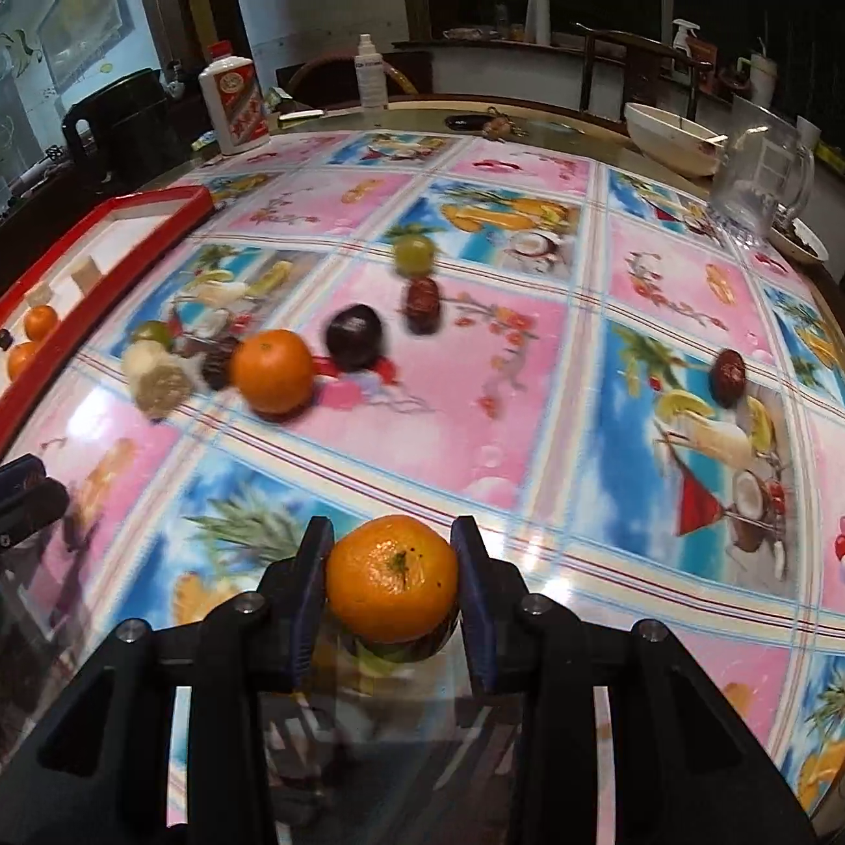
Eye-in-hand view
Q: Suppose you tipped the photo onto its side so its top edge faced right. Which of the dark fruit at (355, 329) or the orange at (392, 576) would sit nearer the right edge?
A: the dark fruit
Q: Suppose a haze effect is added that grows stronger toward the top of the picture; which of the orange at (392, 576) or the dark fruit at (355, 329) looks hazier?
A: the dark fruit
